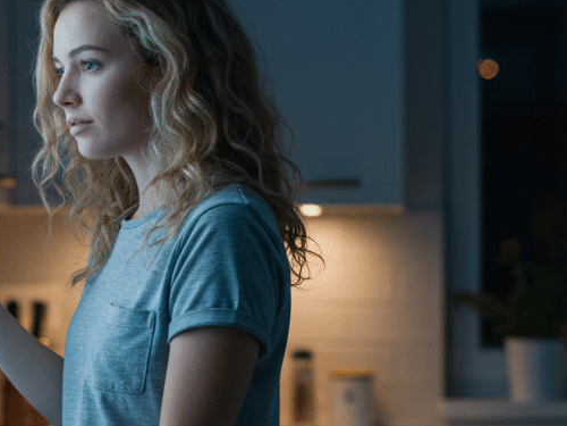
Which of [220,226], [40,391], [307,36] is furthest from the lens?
[307,36]

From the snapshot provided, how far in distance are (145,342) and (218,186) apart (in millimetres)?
171

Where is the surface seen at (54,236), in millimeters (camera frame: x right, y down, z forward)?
(-576, 59, 2892)

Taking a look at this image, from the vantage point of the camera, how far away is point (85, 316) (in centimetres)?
124

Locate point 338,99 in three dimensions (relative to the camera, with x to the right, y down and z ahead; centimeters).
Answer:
(12, -26, 269)

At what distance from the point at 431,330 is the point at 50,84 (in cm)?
181

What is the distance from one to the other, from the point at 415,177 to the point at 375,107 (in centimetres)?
41

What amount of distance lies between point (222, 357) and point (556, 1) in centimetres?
229

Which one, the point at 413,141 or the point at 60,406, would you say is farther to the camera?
the point at 413,141

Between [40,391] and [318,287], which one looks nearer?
[40,391]

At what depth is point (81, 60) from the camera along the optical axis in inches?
48.1

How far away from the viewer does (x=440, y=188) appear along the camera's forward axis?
9.99ft

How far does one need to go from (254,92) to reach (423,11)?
1.90m

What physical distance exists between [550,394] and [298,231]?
1.85m

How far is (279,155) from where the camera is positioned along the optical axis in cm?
127

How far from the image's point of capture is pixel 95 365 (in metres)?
1.18

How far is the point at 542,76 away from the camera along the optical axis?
10.2 feet

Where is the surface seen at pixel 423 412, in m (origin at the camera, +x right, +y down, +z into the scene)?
(0.35, 0.51, 2.98)

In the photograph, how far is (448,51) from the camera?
311cm

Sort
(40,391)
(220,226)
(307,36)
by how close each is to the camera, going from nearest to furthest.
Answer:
(220,226), (40,391), (307,36)

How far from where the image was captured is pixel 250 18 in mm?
2675

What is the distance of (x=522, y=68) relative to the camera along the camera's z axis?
312cm

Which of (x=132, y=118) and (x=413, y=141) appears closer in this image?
(x=132, y=118)
